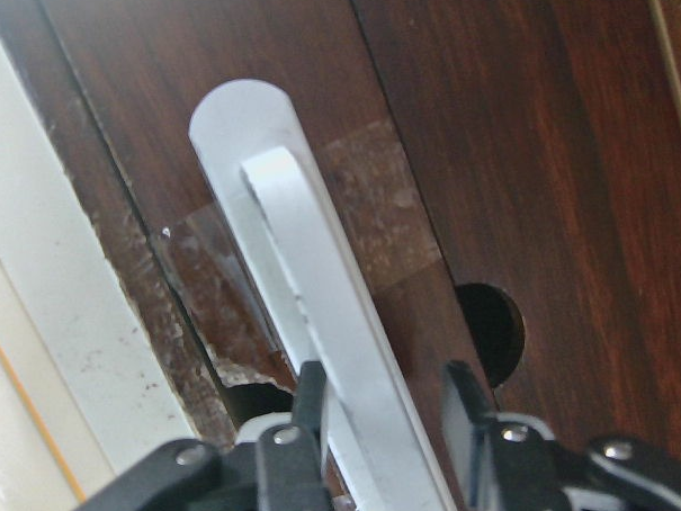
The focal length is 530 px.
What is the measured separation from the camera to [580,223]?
176mm

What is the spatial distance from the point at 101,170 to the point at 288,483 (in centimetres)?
10.1

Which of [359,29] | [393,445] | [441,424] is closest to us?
[393,445]

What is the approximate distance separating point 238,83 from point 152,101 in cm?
2.4

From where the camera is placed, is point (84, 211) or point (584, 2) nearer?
point (84, 211)

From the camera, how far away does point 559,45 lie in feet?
0.547

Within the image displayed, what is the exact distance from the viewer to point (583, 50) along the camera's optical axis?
168 mm

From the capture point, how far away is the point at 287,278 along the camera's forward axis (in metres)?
0.123

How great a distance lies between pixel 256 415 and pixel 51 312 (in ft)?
0.219

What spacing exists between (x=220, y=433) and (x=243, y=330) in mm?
33

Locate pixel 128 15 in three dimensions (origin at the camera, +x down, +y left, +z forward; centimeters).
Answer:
(-6.4, 5.6, 14.0)

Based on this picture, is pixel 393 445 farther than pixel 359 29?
No

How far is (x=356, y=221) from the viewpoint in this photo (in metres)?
0.158

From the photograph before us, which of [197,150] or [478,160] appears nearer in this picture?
[197,150]

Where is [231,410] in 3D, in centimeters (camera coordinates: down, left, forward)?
(4.7, 3.3, 16.0)

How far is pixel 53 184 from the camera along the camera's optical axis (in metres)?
0.147

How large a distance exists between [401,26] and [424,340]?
96 mm

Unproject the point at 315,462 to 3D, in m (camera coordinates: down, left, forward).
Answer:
(0.037, 0.004, 0.095)

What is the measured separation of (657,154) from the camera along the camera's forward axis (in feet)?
0.585

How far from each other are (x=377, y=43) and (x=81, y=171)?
91mm

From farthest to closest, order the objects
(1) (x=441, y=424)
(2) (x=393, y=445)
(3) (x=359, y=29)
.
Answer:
(1) (x=441, y=424) → (3) (x=359, y=29) → (2) (x=393, y=445)

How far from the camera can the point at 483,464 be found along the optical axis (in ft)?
0.368

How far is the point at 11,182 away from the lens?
5.74 inches
